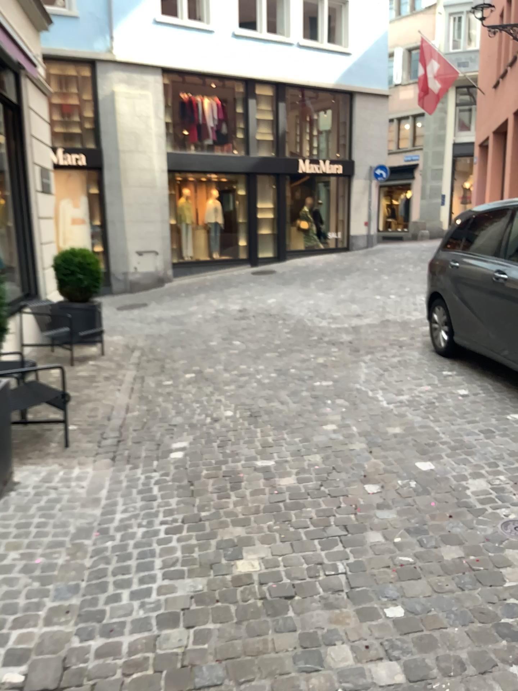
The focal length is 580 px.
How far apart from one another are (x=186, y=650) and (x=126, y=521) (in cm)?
105

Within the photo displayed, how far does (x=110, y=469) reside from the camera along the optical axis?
12.1ft

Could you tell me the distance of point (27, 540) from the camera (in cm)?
285

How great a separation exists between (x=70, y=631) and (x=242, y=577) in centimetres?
69

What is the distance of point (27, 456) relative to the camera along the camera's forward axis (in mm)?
3943

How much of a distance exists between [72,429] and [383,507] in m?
2.58

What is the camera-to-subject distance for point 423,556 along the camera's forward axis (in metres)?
2.47

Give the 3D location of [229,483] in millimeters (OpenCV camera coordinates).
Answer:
(-164, 835, 3355)

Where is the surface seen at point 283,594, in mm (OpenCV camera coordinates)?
(100, 1005, 2293)

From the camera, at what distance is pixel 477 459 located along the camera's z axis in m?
3.41

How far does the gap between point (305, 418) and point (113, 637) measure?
2.45m

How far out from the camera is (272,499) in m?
3.11

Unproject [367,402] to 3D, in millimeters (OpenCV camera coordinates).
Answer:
(860, 507, 4605)

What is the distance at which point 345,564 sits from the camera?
8.06 ft

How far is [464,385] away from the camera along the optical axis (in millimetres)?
4812

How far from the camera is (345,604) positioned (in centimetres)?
220

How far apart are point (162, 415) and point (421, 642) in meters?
3.00
